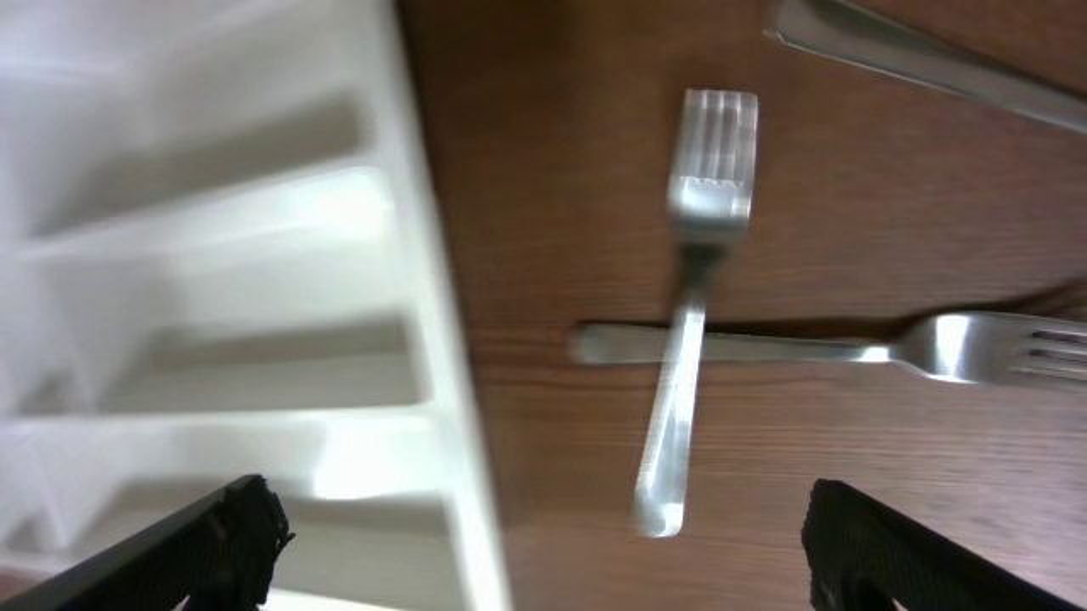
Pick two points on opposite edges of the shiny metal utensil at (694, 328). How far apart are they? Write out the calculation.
True size ≈ 19.4 cm
Opposite edges: (671, 534), (721, 92)
Apparent size = sqrt((721 - 671)^2 + (534 - 92)^2) = 445 px
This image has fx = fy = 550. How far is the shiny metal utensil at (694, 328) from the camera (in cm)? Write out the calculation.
Distance = focal length * true size / apparent size = 550 * 19.4 / 445 = 24.0 cm
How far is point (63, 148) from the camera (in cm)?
32.8
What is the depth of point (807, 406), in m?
0.222
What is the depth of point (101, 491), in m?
0.384
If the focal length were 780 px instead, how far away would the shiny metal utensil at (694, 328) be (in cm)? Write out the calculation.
Distance = focal length * true size / apparent size = 780 * 19.4 / 445 = 34.0 cm
